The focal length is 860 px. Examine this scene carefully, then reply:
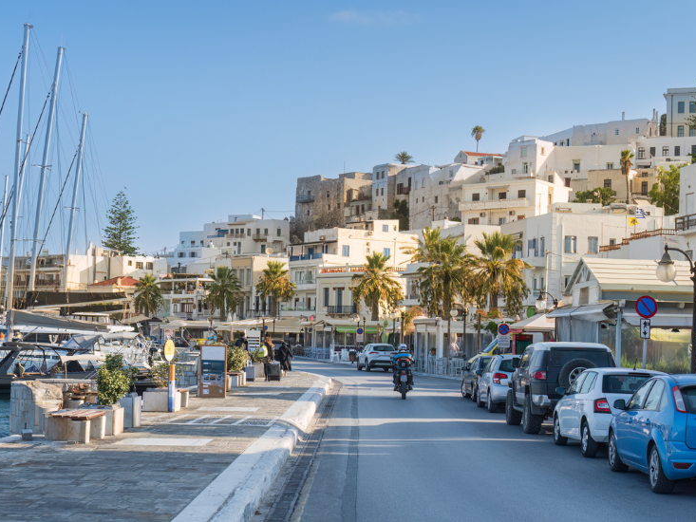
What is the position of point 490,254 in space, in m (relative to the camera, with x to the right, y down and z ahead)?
(9.14, -0.40, 55.18)

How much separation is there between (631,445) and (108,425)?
27.6 feet

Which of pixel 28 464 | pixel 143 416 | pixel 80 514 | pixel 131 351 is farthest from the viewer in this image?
pixel 131 351

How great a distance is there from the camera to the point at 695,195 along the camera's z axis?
178 ft

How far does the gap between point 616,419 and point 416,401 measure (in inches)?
625

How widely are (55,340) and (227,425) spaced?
46795 millimetres

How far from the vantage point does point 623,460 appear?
12.8m

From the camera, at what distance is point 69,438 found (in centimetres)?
1346

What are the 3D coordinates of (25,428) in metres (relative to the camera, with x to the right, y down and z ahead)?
(-5.44, 2.82, 14.50)

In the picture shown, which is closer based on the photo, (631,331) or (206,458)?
(206,458)

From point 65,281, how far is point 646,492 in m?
53.5

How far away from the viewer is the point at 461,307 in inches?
2425

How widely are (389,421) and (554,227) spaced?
48.9 metres

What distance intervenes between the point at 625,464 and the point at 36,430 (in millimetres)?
9667

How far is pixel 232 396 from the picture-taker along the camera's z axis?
26.1 m

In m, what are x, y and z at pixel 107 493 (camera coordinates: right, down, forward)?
(-2.58, 2.49, 9.23)

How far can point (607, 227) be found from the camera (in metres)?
69.1

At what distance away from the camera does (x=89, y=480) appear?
9.98 meters

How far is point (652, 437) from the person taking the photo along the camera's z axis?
11.3 m

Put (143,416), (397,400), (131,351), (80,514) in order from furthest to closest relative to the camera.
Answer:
(131,351), (397,400), (143,416), (80,514)

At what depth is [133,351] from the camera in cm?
5182

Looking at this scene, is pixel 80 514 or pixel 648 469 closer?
pixel 80 514

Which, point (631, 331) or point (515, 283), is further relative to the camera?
point (515, 283)
